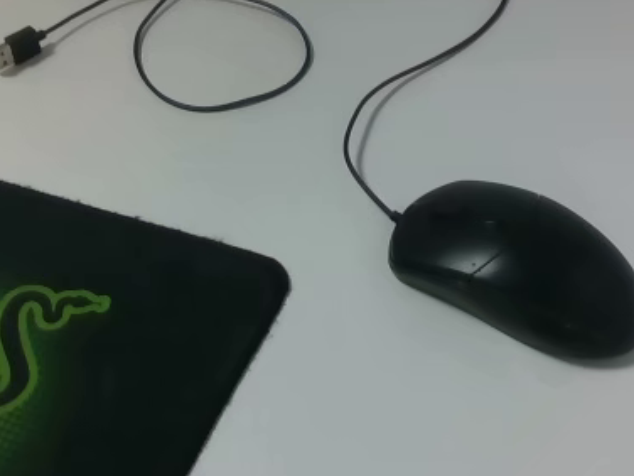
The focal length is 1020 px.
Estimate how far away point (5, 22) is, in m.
0.602
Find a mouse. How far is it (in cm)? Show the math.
Pixel: (494, 248)
Opposite edges: (495, 326), (557, 203)
Size in the image = sqrt((557 - 495)^2 + (326 - 203)^2) = 138 px
Actual size ≈ 5.9 cm
Depth = focal length * actual size / size in the image = 1020 * 5.9 / 138 = 43.6 cm
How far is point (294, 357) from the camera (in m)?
0.436
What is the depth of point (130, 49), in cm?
57.5
